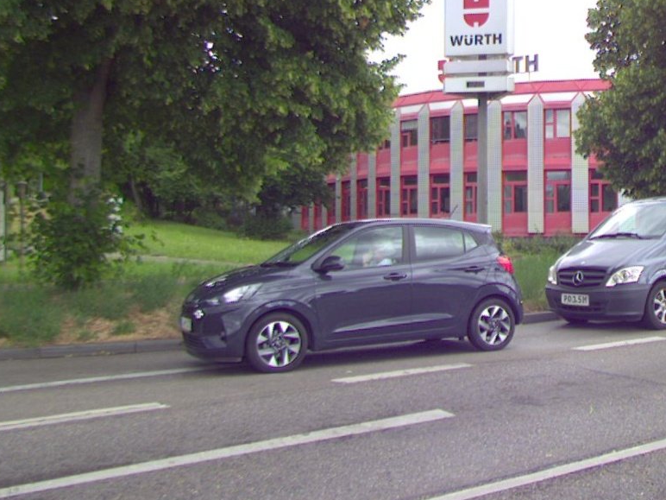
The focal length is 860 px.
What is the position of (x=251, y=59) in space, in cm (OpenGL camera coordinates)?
(-106, 250, -1201)

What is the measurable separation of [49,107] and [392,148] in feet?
108

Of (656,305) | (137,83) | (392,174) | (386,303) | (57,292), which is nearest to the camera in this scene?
(386,303)

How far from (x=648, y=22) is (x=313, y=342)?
1298 centimetres

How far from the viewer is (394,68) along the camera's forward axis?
43.0 ft

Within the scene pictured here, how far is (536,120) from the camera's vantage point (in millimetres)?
38993

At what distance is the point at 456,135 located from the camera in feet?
137

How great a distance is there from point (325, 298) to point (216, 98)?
13.8 feet

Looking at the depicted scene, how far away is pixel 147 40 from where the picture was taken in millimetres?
10604

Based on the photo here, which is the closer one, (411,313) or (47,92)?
(411,313)

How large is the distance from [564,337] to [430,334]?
1984mm

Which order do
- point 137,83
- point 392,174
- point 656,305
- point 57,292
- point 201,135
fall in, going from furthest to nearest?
point 392,174, point 201,135, point 57,292, point 137,83, point 656,305

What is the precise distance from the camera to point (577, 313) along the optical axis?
1162 cm

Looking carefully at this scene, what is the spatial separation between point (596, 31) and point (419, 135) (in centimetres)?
2216

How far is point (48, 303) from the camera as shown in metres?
12.1

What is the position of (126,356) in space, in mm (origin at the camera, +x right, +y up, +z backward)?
(-2257, -1139, -10533)

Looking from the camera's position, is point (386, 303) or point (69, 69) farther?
point (69, 69)

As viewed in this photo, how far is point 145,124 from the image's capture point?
14.1 metres

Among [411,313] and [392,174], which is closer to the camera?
[411,313]

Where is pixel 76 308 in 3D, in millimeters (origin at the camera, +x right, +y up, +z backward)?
(-3200, -704, -12086)

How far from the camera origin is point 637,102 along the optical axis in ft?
58.6

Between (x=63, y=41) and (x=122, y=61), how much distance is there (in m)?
0.73

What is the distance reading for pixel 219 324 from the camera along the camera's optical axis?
8599 mm
